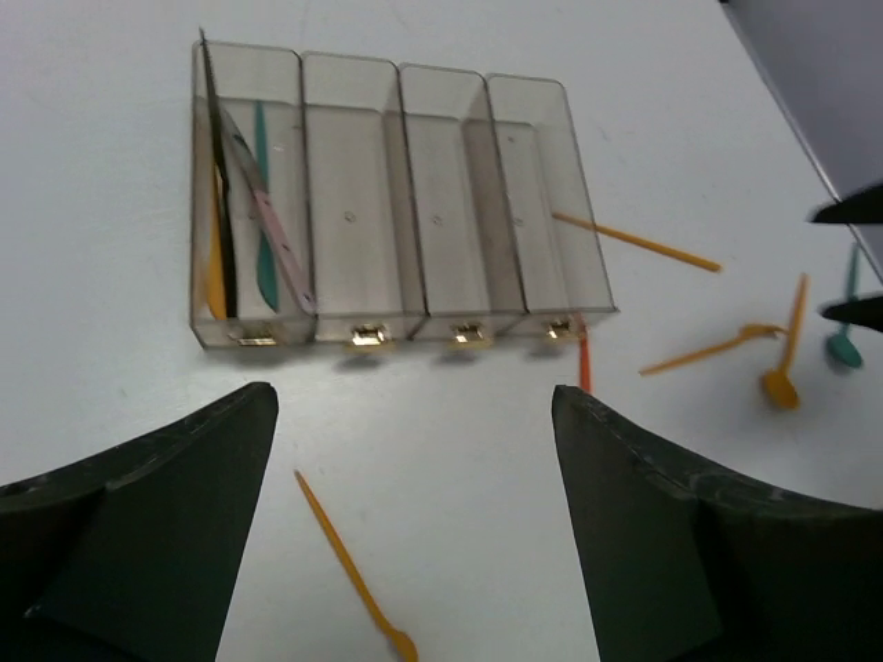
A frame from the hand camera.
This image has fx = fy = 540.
- The orange utensil at (x=400, y=640) left of the gripper?
- yep
